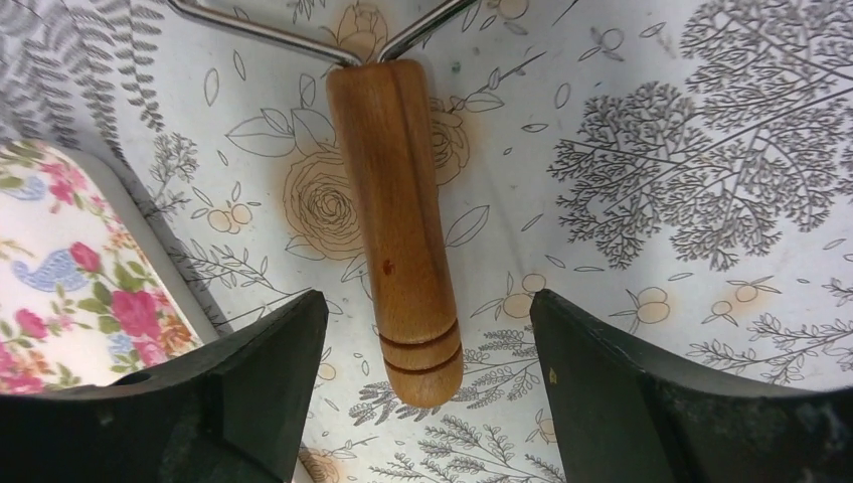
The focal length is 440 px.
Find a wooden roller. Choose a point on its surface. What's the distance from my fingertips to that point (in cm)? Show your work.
Where the fingertips would meet: at (428, 300), depth ≈ 14.9 cm
Wooden roller: at (377, 91), depth ≈ 11.8 cm
Forward = object depth - fingertip depth = 11.8 - 14.9 = -3.1 cm
Right of the fingertips ≈ -1.4 cm
Down from the fingertips ≈ -6.0 cm
Straight-line distance = √(forward² + right² + down²) = √((-3.1)² + (-1.4)² + (-6.0)²) = 6.9 cm
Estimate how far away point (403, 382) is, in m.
0.152
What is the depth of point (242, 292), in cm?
17.9
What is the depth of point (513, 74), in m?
0.133
